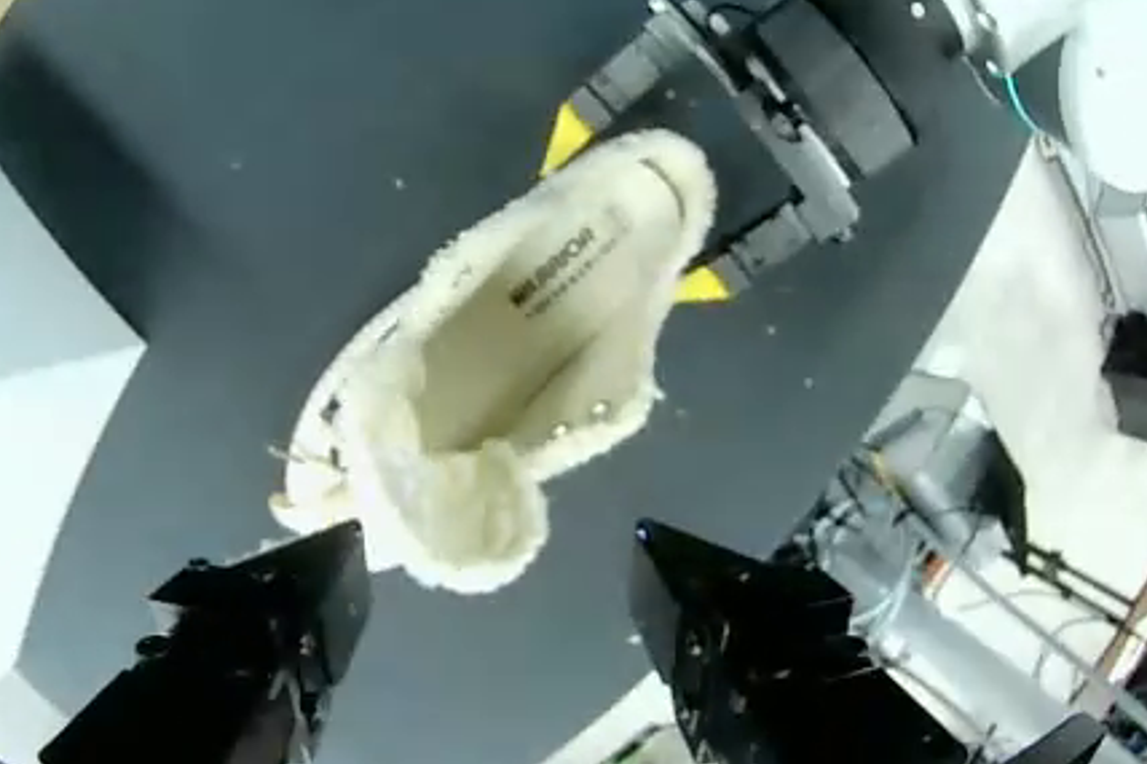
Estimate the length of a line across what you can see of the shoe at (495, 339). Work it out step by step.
Real size ≈ 9.6 cm
Endpoints: (419, 279), (622, 441)
Size in the image = √((622 − 419)² + (441 − 279)²) = 260 px
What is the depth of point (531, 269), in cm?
27.4
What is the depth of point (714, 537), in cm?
31.3
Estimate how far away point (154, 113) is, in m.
0.27
